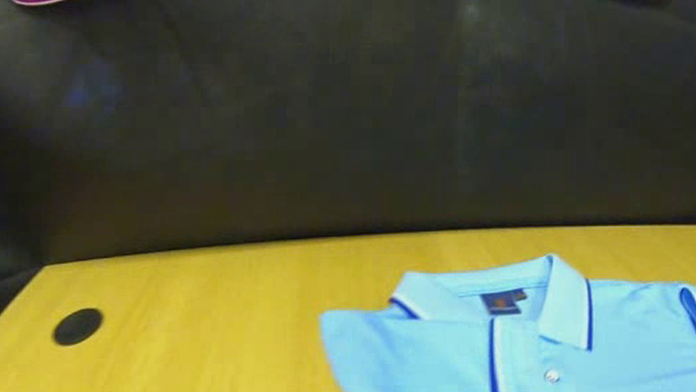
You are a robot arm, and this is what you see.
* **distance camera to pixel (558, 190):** 42.3 cm
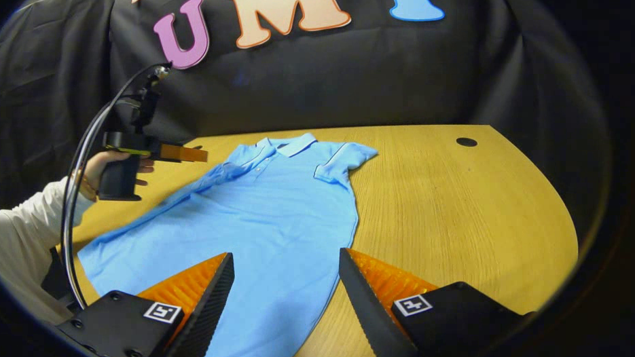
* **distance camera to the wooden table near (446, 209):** 26.9 cm
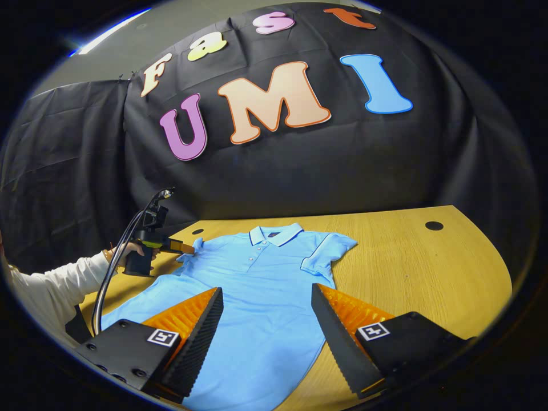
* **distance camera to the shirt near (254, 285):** 32.8 cm
